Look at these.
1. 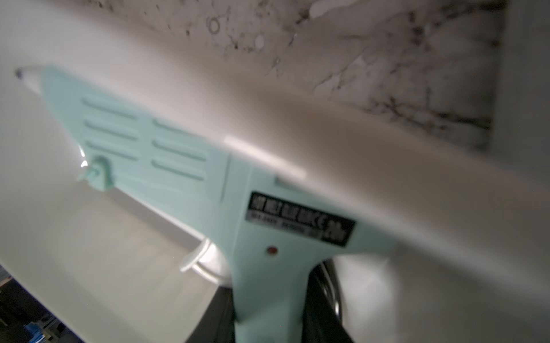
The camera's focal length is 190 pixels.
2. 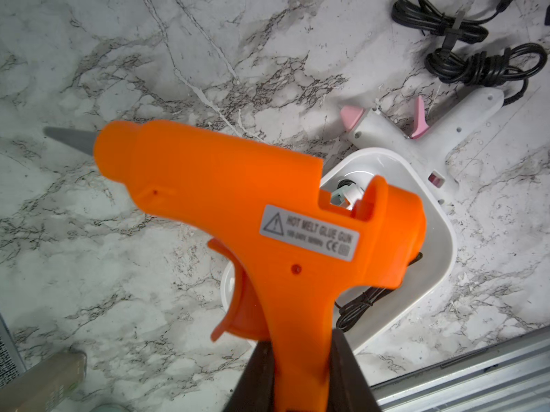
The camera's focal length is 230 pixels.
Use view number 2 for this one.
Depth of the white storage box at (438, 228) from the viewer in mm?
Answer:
about 233 mm
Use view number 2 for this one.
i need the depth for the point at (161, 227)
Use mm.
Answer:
about 318 mm
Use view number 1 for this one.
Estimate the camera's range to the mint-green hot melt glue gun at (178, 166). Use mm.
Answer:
about 55 mm
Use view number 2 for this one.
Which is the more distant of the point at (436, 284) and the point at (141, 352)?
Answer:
the point at (141, 352)
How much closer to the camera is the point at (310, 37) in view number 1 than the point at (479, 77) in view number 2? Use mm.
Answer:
172 mm
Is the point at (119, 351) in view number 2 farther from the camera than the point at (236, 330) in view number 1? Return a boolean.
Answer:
true
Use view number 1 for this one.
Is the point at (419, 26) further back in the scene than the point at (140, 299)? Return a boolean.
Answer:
false
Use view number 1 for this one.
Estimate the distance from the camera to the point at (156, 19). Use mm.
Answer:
about 88 mm
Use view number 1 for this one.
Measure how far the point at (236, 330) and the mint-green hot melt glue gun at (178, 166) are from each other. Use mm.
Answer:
about 65 mm
